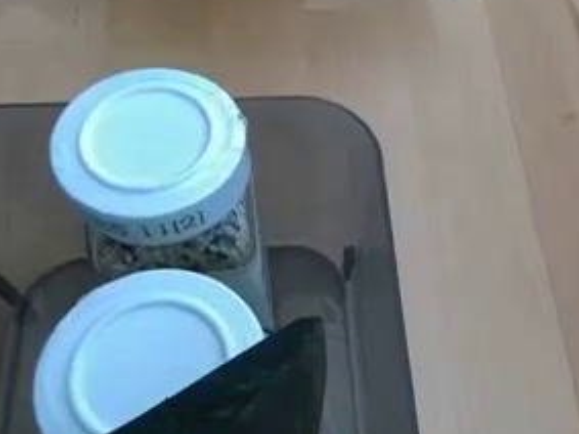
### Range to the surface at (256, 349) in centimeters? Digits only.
9

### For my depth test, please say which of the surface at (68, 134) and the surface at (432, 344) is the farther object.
surface at (432, 344)

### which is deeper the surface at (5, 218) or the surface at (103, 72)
surface at (103, 72)

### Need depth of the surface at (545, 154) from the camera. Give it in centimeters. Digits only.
29

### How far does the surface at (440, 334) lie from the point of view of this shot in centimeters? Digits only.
25

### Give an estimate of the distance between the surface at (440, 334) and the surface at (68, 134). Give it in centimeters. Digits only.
15

